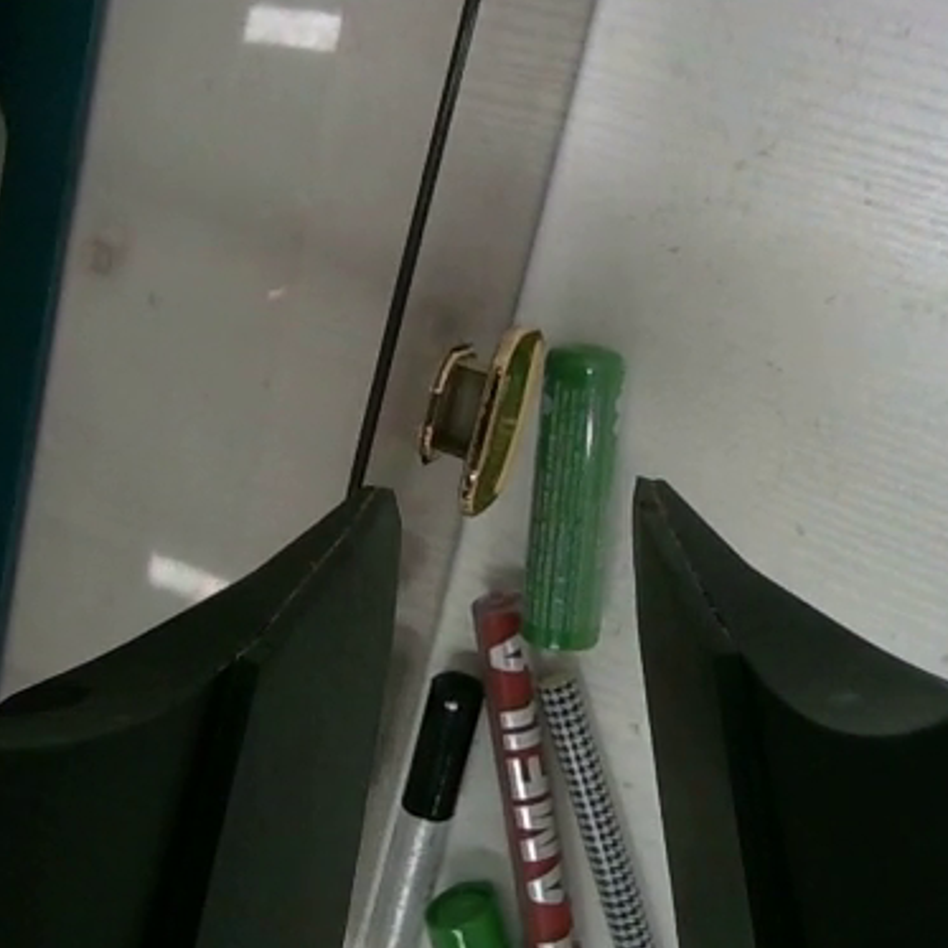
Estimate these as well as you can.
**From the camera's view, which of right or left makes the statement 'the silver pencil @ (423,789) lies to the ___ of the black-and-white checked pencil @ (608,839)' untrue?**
right

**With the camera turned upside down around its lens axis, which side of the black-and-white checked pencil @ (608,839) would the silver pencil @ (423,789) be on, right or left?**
right

